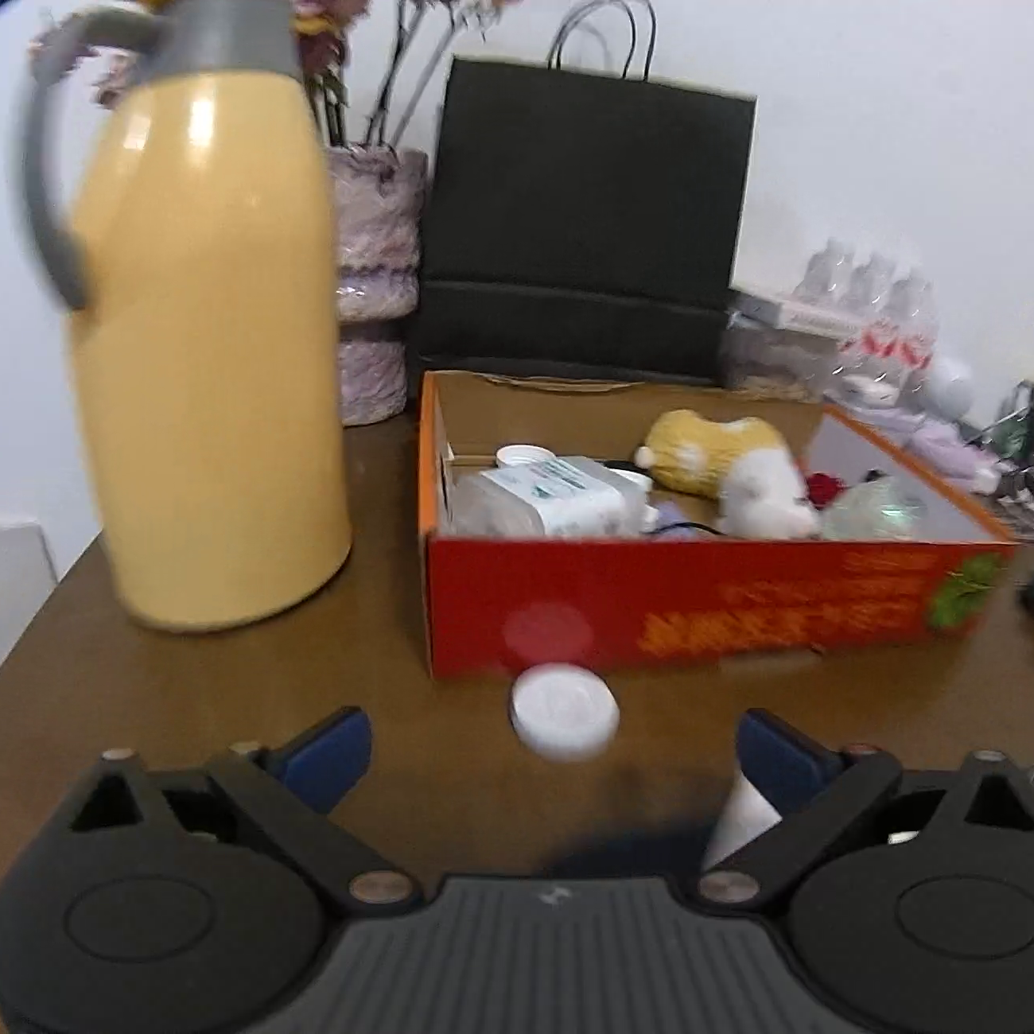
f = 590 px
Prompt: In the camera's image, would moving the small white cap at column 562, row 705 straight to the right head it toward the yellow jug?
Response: no

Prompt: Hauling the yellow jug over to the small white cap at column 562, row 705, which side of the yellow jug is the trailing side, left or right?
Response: left

